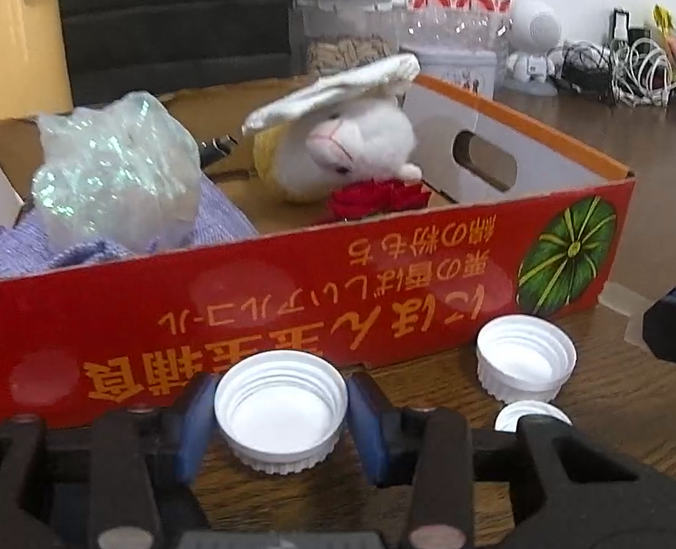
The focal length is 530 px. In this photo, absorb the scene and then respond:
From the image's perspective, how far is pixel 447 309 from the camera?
207mm

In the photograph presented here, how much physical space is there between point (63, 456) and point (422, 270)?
136 millimetres

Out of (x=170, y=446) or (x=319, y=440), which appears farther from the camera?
(x=319, y=440)

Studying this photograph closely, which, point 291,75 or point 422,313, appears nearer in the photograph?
point 422,313

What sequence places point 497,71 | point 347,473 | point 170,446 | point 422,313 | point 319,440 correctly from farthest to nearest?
point 497,71, point 422,313, point 347,473, point 319,440, point 170,446

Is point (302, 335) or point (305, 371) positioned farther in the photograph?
point (302, 335)

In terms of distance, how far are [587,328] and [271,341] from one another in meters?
0.15

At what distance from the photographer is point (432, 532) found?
0.06 m

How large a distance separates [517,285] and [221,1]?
427mm

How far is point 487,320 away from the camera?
0.22m

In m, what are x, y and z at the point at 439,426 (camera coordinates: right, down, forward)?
(0.020, 0.029, 0.099)

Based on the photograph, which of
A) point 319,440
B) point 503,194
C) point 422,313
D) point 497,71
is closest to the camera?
point 319,440

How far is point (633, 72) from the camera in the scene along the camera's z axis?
686 mm

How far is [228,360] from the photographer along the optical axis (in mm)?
181

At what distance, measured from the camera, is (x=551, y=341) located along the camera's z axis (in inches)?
8.10

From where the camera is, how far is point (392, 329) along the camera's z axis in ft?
0.66

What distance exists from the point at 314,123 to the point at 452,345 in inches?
5.15

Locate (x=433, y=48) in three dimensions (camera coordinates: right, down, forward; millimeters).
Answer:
(114, -257, 569)

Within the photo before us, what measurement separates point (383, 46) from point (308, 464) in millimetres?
491

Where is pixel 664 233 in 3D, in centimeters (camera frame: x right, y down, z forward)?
(23.1, -2.6, 32.4)

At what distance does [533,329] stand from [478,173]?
14.5 cm

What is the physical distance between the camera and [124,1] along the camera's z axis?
1.483 ft

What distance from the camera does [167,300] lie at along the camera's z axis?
0.16 metres
